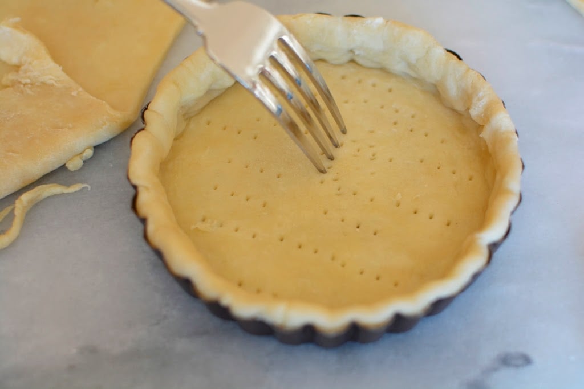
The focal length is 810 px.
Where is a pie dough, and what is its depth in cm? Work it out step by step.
Pixel: (344, 213)
Edge pixels: (137, 208), (519, 158)
Span in the image = sqrt((519 - 137)**2 + (208 - 158)**2) = 385 px
Actual span ~ 13.2 cm
Depth = focal length * actual span / span in the image = 810 * 13.2 / 385 = 27.8 cm
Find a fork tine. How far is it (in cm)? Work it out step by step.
Pixel: (315, 78)
Edge pixels: (288, 33), (346, 131)
Span in the image = sqrt((346 - 288)**2 + (131 - 33)**2) = 114 px
Actual span ~ 3.8 cm
Depth = focal length * actual span / span in the image = 810 * 3.8 / 114 = 27.0 cm
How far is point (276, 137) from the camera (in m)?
0.293
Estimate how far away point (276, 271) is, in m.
0.261
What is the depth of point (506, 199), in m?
0.256
